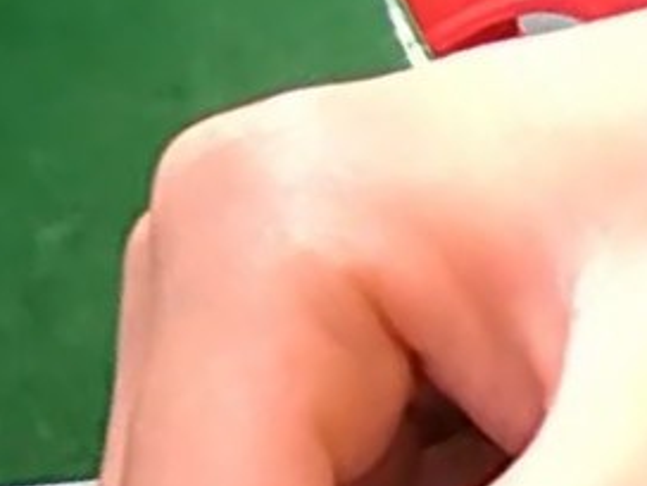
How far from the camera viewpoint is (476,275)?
0.502 ft

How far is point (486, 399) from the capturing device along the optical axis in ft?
0.518

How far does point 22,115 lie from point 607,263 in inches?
10.40

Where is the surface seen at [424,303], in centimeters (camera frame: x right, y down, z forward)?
(0.9, 0.5, 15.2)

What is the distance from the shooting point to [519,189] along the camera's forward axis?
0.507 feet

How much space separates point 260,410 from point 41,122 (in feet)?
0.853

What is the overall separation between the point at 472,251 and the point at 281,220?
0.017m

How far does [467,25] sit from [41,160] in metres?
0.734

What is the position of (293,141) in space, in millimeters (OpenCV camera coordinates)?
(-3, -9, 153)

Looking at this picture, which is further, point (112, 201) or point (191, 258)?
point (112, 201)

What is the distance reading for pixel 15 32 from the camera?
42.5cm

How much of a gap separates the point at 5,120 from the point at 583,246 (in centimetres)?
26.3

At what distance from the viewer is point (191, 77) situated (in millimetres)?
406

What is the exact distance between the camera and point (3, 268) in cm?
36.1

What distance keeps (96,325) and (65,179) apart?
0.046 m

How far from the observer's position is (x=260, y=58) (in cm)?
41.9

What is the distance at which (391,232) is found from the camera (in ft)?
0.491

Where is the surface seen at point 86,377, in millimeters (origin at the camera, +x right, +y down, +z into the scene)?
(-47, 27, 336)

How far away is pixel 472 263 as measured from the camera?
15.2 cm
